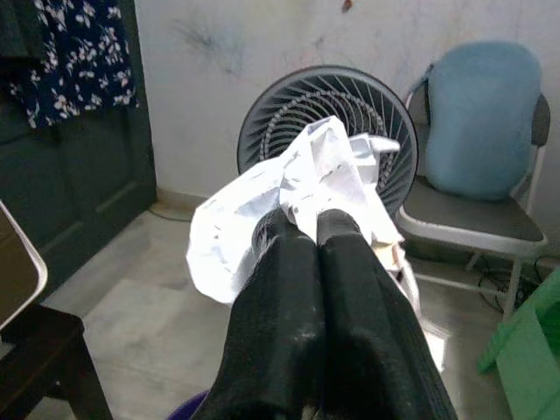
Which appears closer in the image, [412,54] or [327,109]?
[327,109]

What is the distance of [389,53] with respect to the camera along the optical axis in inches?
42.80

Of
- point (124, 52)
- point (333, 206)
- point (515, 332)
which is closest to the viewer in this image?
point (333, 206)

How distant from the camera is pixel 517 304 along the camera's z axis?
1.066 m

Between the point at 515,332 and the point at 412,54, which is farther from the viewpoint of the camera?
the point at 412,54

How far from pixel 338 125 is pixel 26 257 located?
0.499 meters

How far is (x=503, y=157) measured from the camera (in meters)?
0.984

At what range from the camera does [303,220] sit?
83 mm

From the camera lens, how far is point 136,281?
115.5 centimetres

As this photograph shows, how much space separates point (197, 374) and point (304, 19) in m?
1.070

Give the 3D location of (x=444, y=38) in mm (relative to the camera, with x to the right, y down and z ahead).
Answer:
(478, -492, 1032)

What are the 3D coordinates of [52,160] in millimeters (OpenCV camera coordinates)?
(-648, -134, 1011)

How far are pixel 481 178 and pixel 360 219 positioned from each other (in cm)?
105.1

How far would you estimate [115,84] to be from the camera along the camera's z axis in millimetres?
1082

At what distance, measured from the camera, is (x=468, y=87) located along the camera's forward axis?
0.972 m

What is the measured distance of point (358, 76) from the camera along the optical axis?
473 millimetres

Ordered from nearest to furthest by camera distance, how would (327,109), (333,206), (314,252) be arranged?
1. (314,252)
2. (333,206)
3. (327,109)

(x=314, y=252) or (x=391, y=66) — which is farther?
(x=391, y=66)

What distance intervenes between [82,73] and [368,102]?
2.944 feet

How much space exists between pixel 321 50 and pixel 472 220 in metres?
0.682

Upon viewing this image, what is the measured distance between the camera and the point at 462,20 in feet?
3.283

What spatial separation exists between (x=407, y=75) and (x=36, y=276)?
108.0cm

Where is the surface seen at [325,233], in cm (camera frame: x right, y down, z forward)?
(1.0, 0.6, 8.2)
